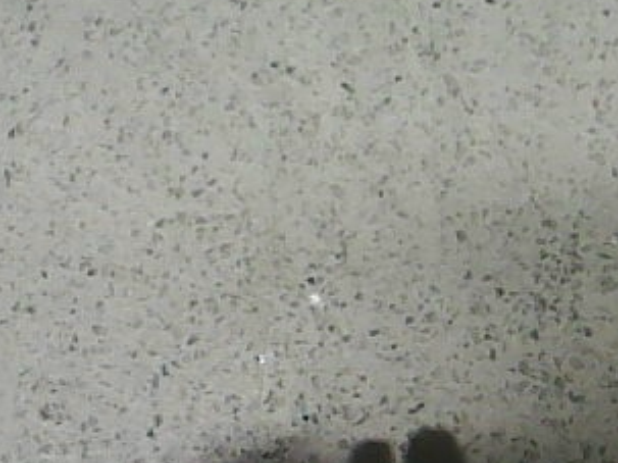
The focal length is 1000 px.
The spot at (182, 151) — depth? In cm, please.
About 29.0 centimeters
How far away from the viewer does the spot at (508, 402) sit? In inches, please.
About 10.3 inches
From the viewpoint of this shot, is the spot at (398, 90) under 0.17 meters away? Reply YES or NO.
NO
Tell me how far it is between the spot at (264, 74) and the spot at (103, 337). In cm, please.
About 8.7 centimeters
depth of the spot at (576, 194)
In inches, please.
About 10.8 inches
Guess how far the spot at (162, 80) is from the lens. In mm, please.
About 297 millimeters
